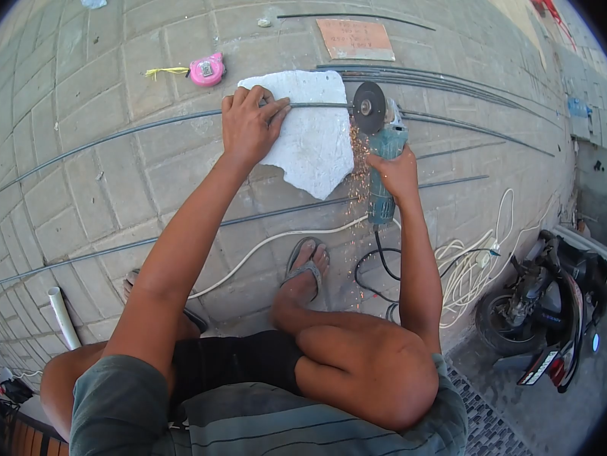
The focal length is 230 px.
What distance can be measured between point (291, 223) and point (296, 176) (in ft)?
0.46

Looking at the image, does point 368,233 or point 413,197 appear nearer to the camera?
point 413,197

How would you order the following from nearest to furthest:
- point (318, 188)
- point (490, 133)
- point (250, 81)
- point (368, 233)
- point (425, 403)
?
point (425, 403) < point (250, 81) < point (318, 188) < point (368, 233) < point (490, 133)

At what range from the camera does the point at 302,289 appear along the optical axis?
20.39 inches

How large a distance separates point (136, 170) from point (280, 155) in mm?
309

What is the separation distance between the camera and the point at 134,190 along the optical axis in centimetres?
40.3

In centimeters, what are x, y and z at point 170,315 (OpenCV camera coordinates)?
(-15.3, 10.2, 22.5)

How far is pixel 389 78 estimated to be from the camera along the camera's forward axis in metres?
0.49

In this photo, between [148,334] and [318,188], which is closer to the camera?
[148,334]

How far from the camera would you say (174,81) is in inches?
14.06

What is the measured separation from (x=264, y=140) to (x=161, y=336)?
0.31 meters

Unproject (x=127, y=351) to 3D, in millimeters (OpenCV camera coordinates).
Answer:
(-180, 127, 163)

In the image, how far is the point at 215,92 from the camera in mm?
398

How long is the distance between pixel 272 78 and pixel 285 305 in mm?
465

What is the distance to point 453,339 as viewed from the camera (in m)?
1.16

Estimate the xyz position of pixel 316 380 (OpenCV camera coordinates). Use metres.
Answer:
(0.017, 0.180, 0.234)

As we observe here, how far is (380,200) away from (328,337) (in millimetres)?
274

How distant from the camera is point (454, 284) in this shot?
0.86m

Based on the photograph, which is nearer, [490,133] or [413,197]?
[413,197]

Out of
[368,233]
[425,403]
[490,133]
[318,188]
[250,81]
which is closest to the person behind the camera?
[425,403]

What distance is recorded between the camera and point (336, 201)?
539 millimetres

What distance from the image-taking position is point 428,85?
0.53 metres

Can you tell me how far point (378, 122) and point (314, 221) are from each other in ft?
0.90
